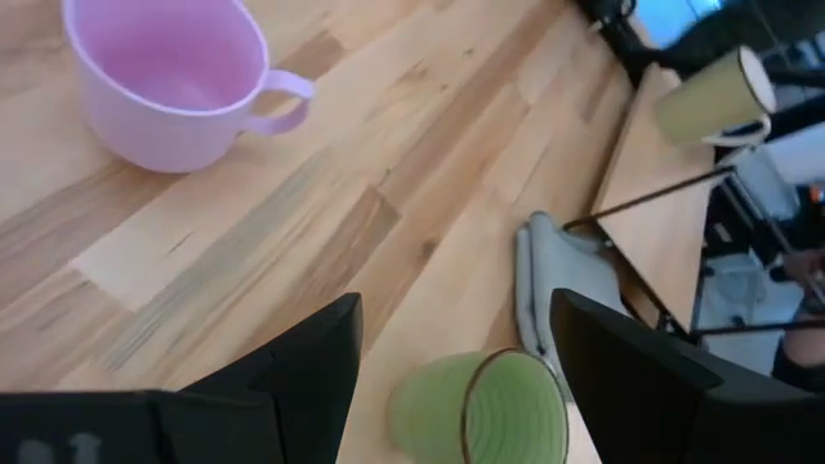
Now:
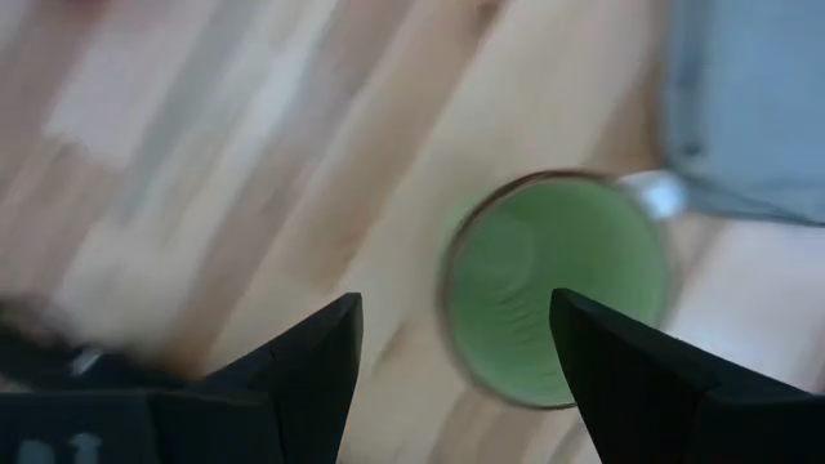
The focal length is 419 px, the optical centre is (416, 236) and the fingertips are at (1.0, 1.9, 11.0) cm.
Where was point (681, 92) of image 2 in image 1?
[531, 314]
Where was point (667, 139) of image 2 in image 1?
[527, 341]
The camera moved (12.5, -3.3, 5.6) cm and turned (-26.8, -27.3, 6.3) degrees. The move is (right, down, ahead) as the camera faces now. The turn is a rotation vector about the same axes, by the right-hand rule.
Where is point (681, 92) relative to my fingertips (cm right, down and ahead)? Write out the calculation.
Same point in image 1: (531, 314)
Lens distortion: small
Corrected for the turn = (531, 314) rotated by (26.8, 27.3, -6.3) degrees = (815, 70)
Disparity in x = 815 - 681 = 134 px
Pixels from centre = 815 - 416 = 399 px
Depth = (focal length × move right - pixels from centre × move ahead) / disparity = (419 × 12.5 - 399 × 5.6) / 134 = (5237.5 - 2234.4) / 134 = 3003.1 / 134 = 22.4 cm
Right of the camera ≈ 14.3 cm
Down from the camera ≈ -7.8 cm
From the fingertips = (right, down, depth) - fingertips = (14.3, -7.8, 22.4) - (1.0, 1.9, 11.0) = (13.3, -9.7, 11.4) cm
Between the fingers? no
